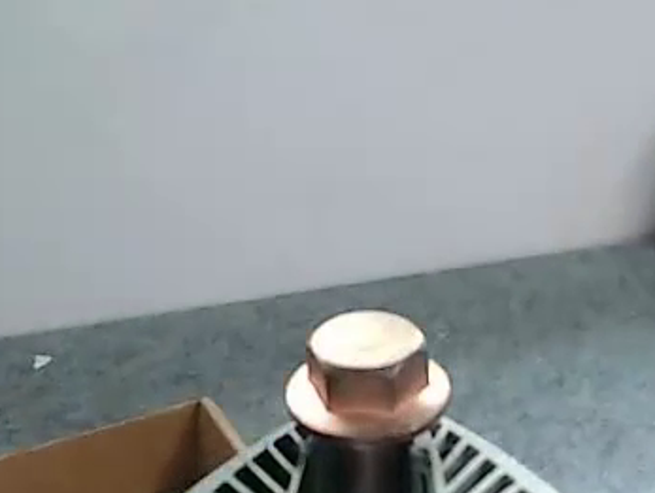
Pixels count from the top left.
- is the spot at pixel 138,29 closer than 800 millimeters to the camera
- Yes
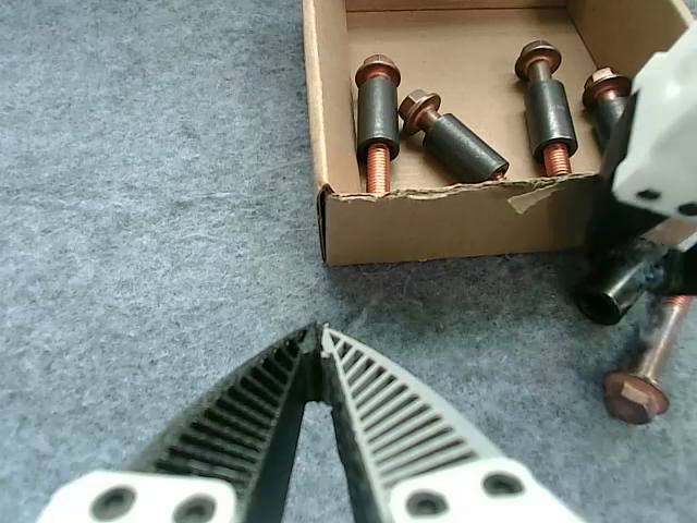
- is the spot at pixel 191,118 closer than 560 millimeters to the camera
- Yes
